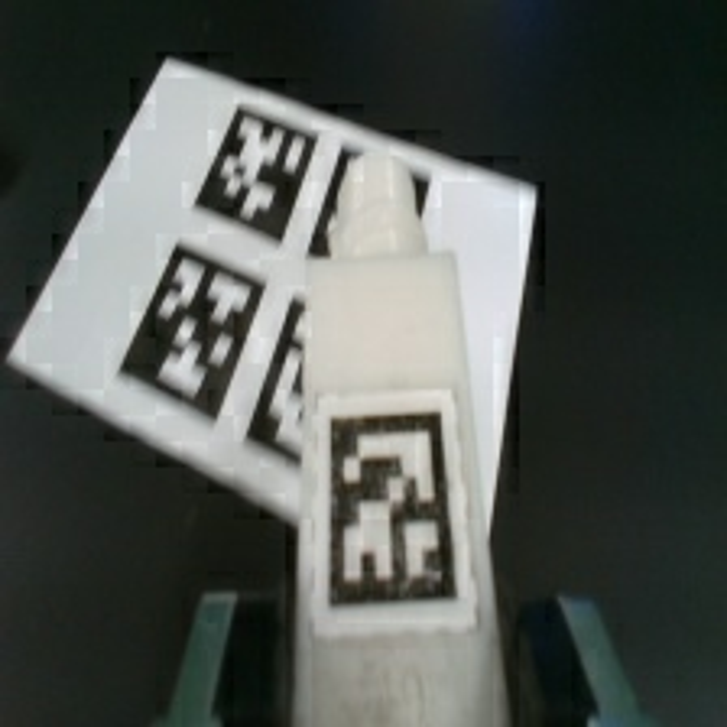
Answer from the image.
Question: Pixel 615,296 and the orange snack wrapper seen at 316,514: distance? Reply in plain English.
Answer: I'd need a view that shows the orange snack wrapper, and this one doesn't.

Question: Determine whether pixel 426,232 is located at a distance greater than 42 cm from the camera.
Answer: no

Question: Point to the marker board.
Answer: 196,261

